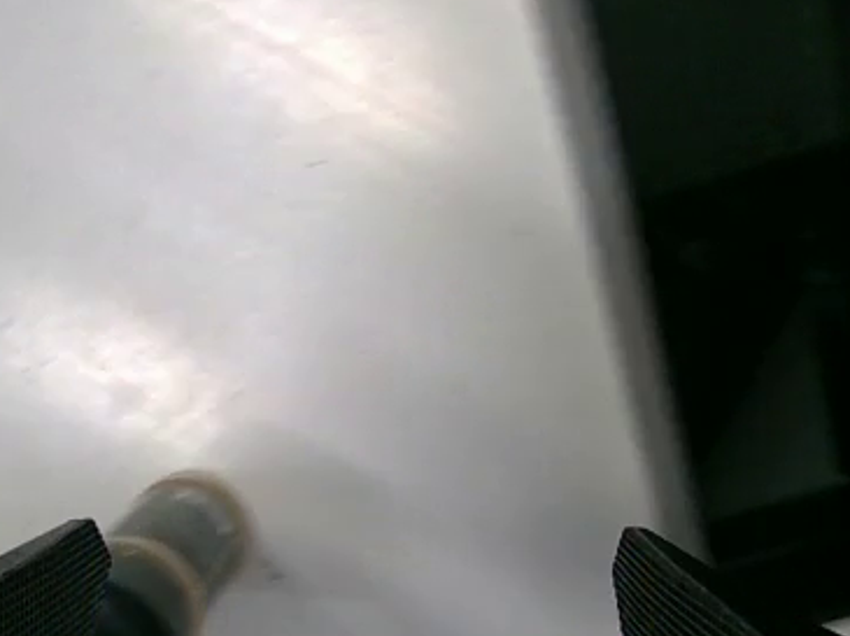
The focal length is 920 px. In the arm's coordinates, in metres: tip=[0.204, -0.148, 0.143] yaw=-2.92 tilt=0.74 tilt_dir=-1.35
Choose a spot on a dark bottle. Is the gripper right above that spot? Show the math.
Dark bottle: at (150, 604)
Spot straight below the gripper: (374, 432)
Error right in the picture ≈ -0.043 m
Error up in the picture ≈ -0.022 m
Picture right, in the arm's axes = (cos(yaw), sin(yaw)) = (cos(-2.92), sin(-2.92)) = (-0.976, -0.220)
Picture up, in the arm's axes = (-sin(yaw), cos(yaw)) = (0.220, -0.976)
Move = error right * picture right + error up * picture up = -0.043 * (-0.976, -0.220) + (-0.022) * (0.220, -0.976) = (0.037, 0.031) m
Target = tip + move = (0.204, -0.148) + (0.037, 0.031) = (0.241, -0.117) m
Length of the move = sqrt(0.037^2 + 0.031^2) = 0.048 m
Lined up (within 0.02 m)? 0.048 >= 0.02, so no
